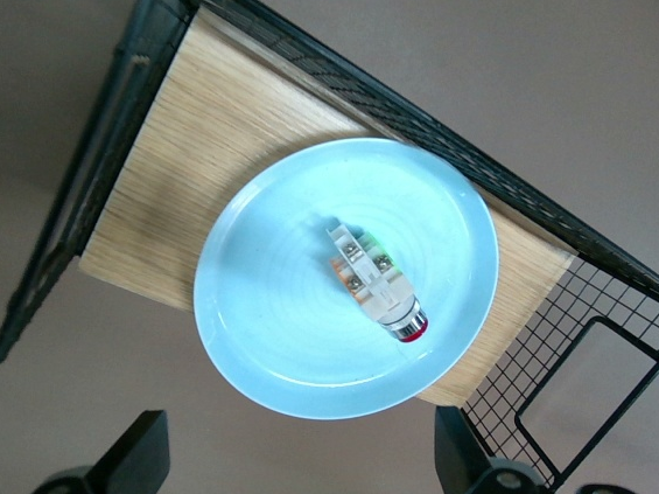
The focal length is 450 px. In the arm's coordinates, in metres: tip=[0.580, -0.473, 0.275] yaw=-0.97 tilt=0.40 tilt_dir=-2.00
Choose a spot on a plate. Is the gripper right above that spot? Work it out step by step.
Plate: at (261, 313)
Spot straight below the gripper: (271, 271)
Offset right in the picture ~ -0.008 m
Offset up in the picture ~ -0.027 m
Picture right, in the arm's axes = (cos(yaw), sin(yaw)) = (cos(-0.97), sin(-0.97)) = (0.565, -0.825)
Picture up, in the arm's axes = (-sin(yaw), cos(yaw)) = (0.825, 0.565)
Move = offset right * picture right + offset up * picture up = -0.008 * (0.565, -0.825) + (-0.027) * (0.825, 0.565) = (-0.027, -0.009) m
New position = tip + move = (0.580, -0.473) + (-0.027, -0.009) = (0.553, -0.482) m
Distance to move = sqrt((-0.027)**2 + (-0.009)**2) = 0.028 m
Lined up (within 0.02 m)? 0.028 >= 0.02, so no
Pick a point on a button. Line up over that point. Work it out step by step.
Button: at (376, 285)
Spot straight below the gripper: (271, 271)
Offset right in the picture ~ 0.054 m
Offset up in the picture ~ 0.002 m
Picture right, in the arm's axes = (cos(yaw), sin(yaw)) = (cos(-0.97), sin(-0.97)) = (0.565, -0.825)
Picture up, in the arm's axes = (-sin(yaw), cos(yaw)) = (0.825, 0.565)
Move = offset right * picture right + offset up * picture up = 0.054 * (0.565, -0.825) + 0.002 * (0.825, 0.565) = (0.032, -0.043) m
New position = tip + move = (0.580, -0.473) + (0.032, -0.043) = (0.612, -0.516) m
Distance to move = sqrt(0.032**2 + (-0.043)**2) = 0.054 m
Lined up before the move (within 0.02 m)? 0.054 >= 0.02, so no
